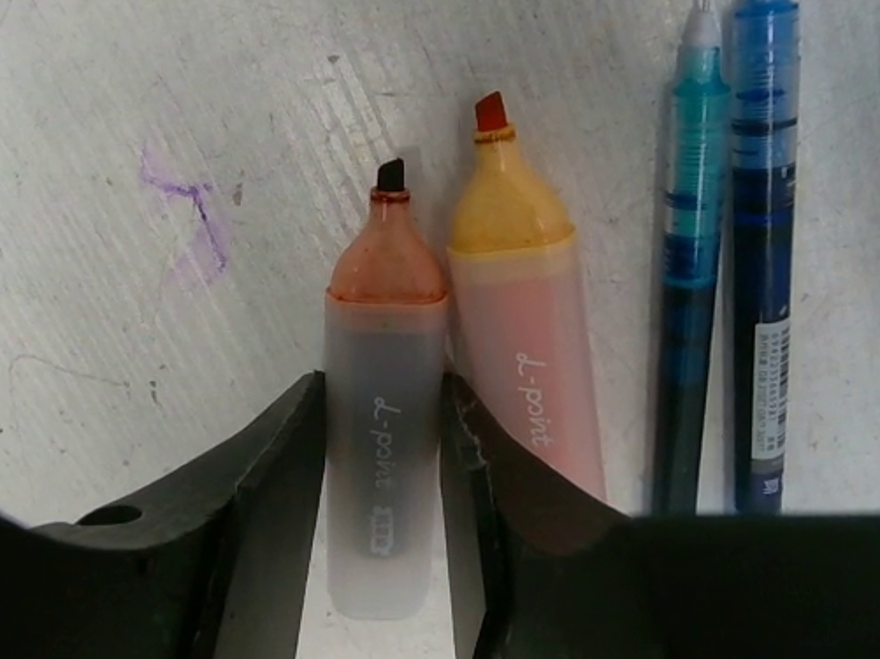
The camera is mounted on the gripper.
Operator: Which way must you shift to be aligned with the orange highlighter at column 513, row 250: left or right? Use a full sentence.
Robot: Aligning the TCP with the orange highlighter at column 513, row 250 requires a shift to the right.
Operator: distance from camera to the orange highlighter at column 513, row 250? Use a full sentence.
Robot: Along the camera's viewing axis, the orange highlighter at column 513, row 250 is 12 centimeters out.
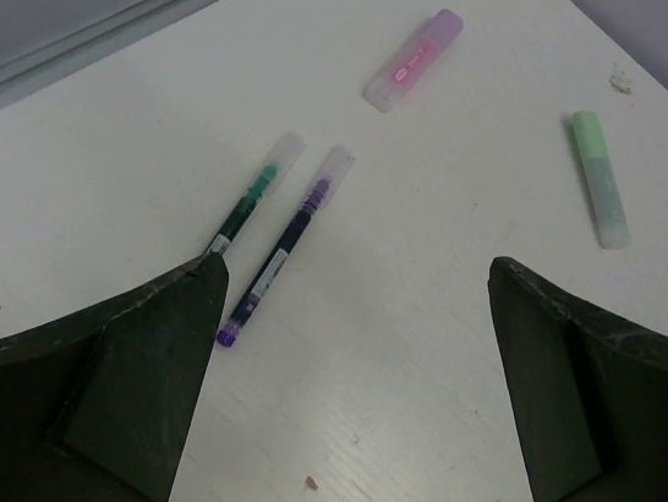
Operator: Which way must you shift to be aligned with the pale green highlighter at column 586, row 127: left or right? Use a full sentence.
Robot: Aligning the TCP with the pale green highlighter requires a shift to the right.
Operator: distance from camera to the pale green highlighter? Use a full sentence.
Robot: Along the camera's viewing axis, the pale green highlighter is 39 centimeters out.
